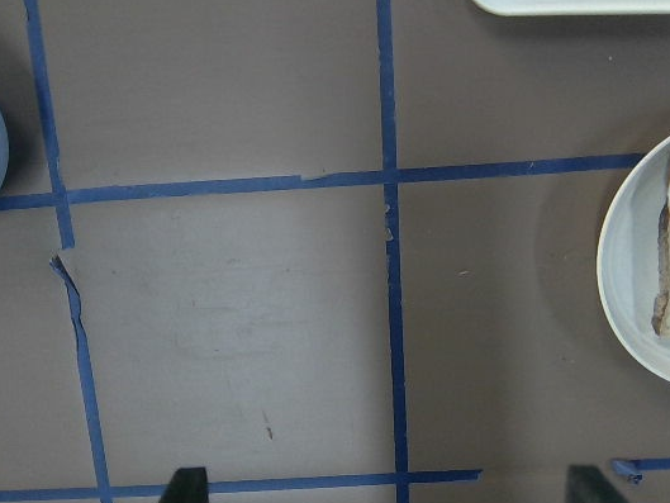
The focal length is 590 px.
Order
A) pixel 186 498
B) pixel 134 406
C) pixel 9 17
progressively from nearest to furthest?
pixel 186 498 → pixel 9 17 → pixel 134 406

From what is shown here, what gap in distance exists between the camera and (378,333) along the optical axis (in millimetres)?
444

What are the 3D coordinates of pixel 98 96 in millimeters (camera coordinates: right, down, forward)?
(-167, -109, 419)

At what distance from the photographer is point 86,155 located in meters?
0.425

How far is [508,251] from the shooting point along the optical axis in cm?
43.2

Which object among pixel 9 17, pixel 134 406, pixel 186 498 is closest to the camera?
pixel 186 498

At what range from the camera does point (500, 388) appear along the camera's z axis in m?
0.450

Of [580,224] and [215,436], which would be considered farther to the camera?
[215,436]

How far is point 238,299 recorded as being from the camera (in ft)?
1.449

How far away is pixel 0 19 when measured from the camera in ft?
1.348

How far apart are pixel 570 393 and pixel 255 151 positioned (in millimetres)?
301

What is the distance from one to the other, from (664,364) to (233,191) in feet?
1.114

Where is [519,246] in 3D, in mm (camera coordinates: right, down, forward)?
(136, -4, 432)

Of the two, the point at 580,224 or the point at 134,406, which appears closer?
the point at 580,224

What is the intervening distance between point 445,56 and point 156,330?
0.952 feet

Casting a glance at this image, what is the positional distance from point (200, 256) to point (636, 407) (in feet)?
1.160

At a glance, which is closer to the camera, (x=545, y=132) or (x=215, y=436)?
(x=545, y=132)

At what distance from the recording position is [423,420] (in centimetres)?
45.5

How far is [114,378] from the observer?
45.4cm

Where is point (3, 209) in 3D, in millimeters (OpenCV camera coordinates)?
(-244, -31, 433)

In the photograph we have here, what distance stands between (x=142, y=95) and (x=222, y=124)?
0.059 m

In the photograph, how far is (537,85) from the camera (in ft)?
1.354

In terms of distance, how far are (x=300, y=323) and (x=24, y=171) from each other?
0.229m
